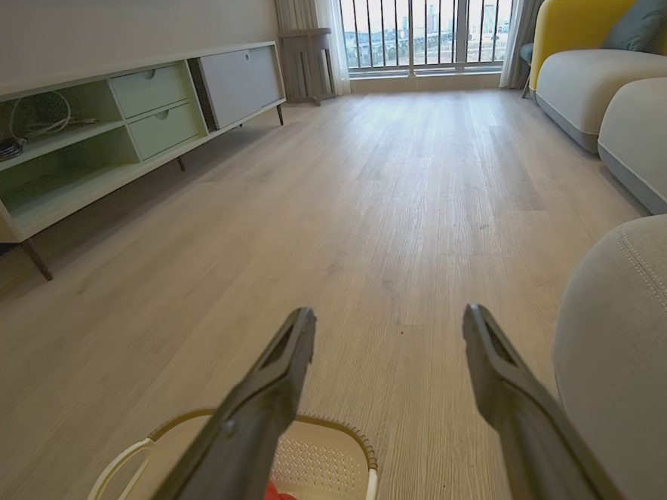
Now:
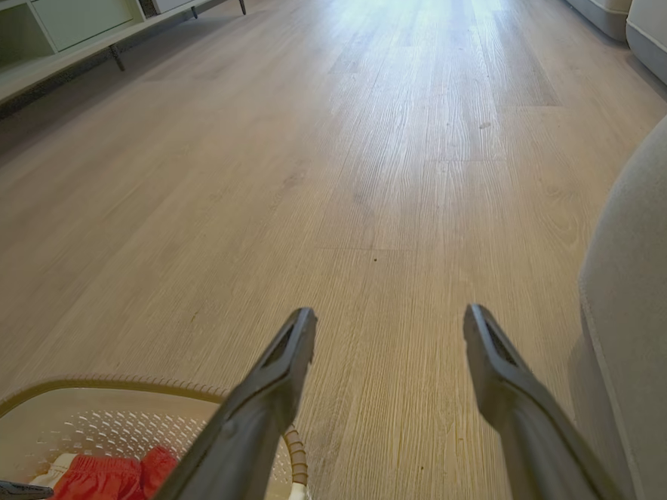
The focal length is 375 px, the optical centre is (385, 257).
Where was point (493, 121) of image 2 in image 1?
[490, 223]
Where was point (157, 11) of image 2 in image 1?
[217, 127]
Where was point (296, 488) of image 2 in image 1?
[369, 470]
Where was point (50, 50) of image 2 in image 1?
[136, 159]
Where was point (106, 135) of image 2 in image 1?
[176, 227]
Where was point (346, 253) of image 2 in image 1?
[379, 327]
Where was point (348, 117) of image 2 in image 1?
[374, 217]
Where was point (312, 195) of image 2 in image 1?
[349, 281]
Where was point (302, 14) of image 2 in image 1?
[330, 127]
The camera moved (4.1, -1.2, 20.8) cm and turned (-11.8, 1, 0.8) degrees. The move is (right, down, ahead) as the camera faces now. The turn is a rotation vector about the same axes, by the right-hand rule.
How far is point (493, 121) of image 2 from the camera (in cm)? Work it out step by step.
Match in image 1: (490, 223)
Lens distortion: small
Without the rotation = (490, 223) rotated by (11.8, -1, -0.8) degrees = (486, 141)
Parallax in y = 141 - 121 = 20 px
Pixels from centre = 141 - 257 = -116 px
Depth = (focal length × move down - pixels from centre × move ahead) / parallax = (375 × (-1.2) - (-116) × 20.8) / 20 = (-450 - (-2412.8)) / 20 = 1962.8 / 20 = 98.1 cm
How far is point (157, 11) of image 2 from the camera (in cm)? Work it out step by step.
Match in image 1: (217, 127)
Lens distortion: too large to triangulate
Estimated depth ≈ 147.4 cm
